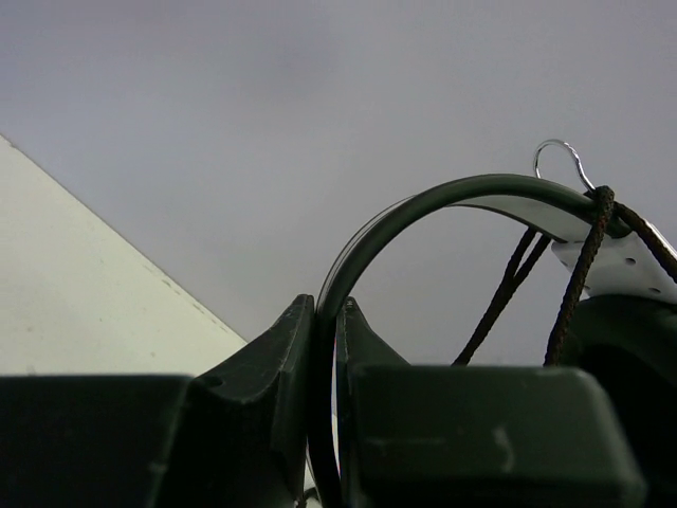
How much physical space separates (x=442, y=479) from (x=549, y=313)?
80.7 centimetres

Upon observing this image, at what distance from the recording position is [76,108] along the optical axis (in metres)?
0.62

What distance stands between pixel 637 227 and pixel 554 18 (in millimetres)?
473

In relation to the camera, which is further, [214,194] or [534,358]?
[534,358]

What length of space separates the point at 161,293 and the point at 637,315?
74.4cm

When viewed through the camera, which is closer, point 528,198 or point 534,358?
point 528,198

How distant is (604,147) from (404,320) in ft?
1.41

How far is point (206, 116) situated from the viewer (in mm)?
609

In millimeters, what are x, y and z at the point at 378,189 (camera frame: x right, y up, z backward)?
(57, 108, -646)

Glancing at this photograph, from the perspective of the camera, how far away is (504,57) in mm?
522

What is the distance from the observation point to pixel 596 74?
0.52 m

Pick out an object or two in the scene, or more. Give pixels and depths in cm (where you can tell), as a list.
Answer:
- black cable [584, 255]
- headband [465, 195]: 13.8 cm

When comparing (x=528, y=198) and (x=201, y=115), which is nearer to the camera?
(x=528, y=198)

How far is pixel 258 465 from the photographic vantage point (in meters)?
0.06

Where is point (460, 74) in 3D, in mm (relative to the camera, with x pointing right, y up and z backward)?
(158, 244, -543)

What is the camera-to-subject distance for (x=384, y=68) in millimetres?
550

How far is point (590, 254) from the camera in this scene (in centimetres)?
14.4

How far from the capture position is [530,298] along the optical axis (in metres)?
0.73
